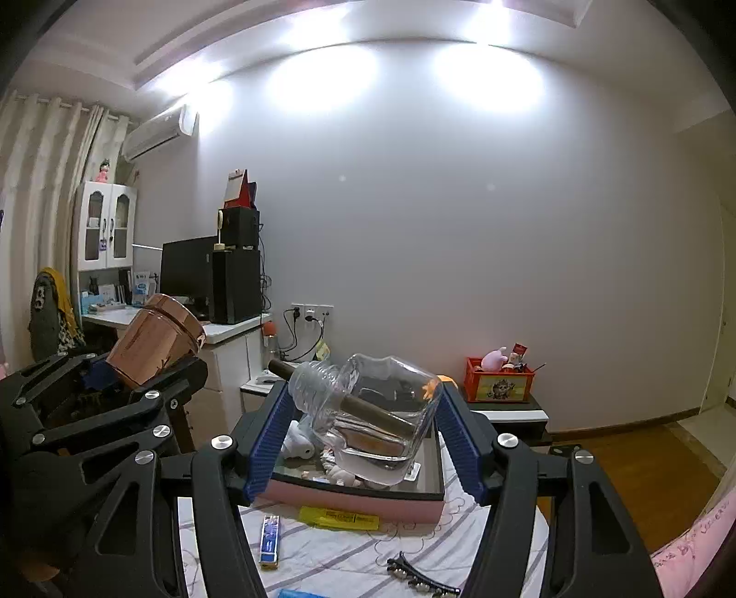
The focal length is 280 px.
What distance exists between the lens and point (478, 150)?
1.215 meters

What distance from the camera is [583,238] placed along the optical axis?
1.176 m

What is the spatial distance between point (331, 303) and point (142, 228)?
1.748 metres

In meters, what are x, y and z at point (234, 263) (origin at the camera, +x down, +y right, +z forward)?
(-0.247, -0.610, 1.249)

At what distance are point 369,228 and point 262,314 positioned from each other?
0.752 m

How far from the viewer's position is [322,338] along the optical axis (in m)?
1.500

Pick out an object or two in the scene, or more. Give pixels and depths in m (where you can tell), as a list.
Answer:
- pink box (359, 499): 0.294 m
- yellow strip (338, 517): 0.288 m
- striped cloth (345, 552): 0.242 m
- black hair clip (421, 579)
- clear glass bottle (372, 414)
- blue-and-white stick (270, 543): 0.232 m

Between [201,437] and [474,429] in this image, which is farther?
[201,437]

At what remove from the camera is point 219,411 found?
3.713 ft

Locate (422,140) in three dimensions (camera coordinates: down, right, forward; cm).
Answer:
(-91.3, 31.7, 126.1)

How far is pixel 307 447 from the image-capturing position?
0.405 m

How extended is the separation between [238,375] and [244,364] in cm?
6.6

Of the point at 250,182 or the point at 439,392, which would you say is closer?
the point at 439,392

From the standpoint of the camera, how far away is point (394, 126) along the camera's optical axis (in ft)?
4.171

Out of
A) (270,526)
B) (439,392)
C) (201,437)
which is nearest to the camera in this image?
(439,392)

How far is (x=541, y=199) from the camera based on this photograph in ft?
3.923

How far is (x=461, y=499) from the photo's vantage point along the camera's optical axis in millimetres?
321

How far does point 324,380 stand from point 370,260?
135.2cm
